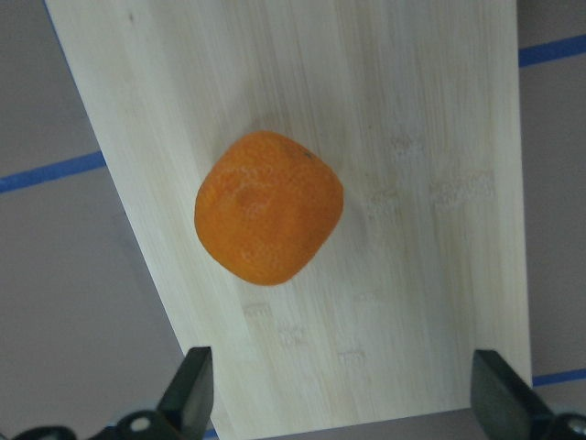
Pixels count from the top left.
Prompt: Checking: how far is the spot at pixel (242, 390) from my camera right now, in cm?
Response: Around 31.9 centimeters.

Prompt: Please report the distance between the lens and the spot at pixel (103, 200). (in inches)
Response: Roughly 10.7 inches.

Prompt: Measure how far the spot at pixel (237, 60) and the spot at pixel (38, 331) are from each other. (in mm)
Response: Approximately 248 millimeters.

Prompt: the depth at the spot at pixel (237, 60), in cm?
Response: The depth is 23.0 centimeters.

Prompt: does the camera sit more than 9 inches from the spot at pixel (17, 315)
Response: Yes.

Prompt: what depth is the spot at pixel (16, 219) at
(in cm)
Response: Roughly 28.0 centimeters from the viewpoint.

